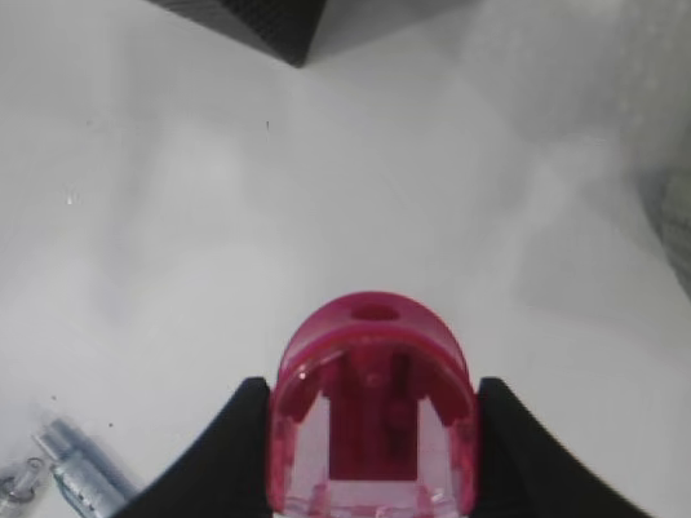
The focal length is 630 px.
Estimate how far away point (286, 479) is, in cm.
10.9
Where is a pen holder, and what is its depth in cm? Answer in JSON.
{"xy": [237, 3], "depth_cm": 12.2}
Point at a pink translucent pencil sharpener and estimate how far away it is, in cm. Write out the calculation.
Pixel: (372, 423)
Edges: (270, 410), (477, 410)
Apparent span = 477 - 270 = 207 px
Real span ≈ 3.4 cm
Distance = focal length × real span / apparent span = 630 × 3.4 / 207 = 10.3 cm
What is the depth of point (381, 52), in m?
0.186
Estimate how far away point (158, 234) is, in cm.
19.9
